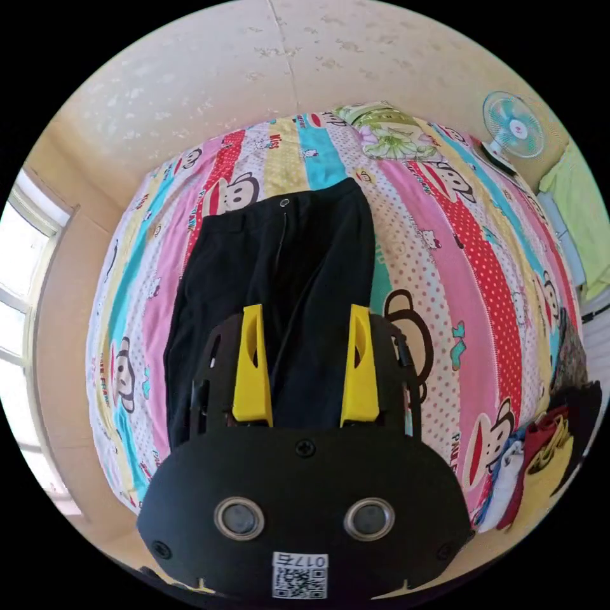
* **point x=428, y=190 z distance from camera:** 14 inches
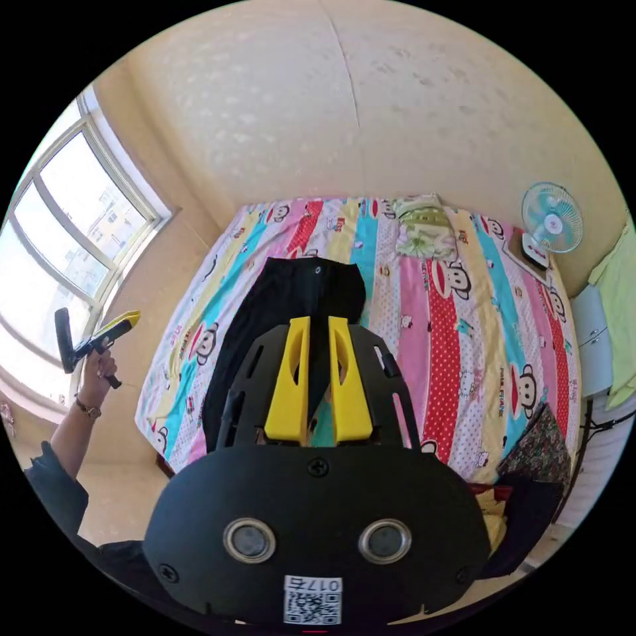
* **point x=264, y=205 z distance from camera:** 48 inches
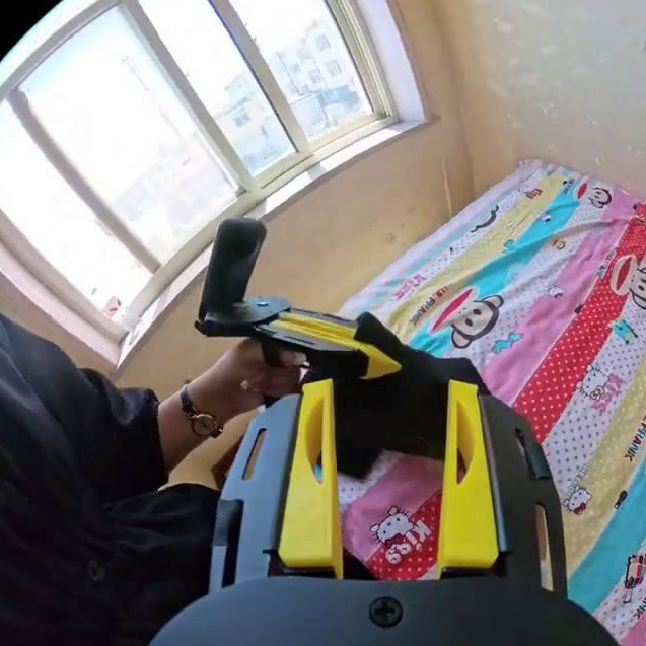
* **point x=186, y=257 z distance from camera:** 54 inches
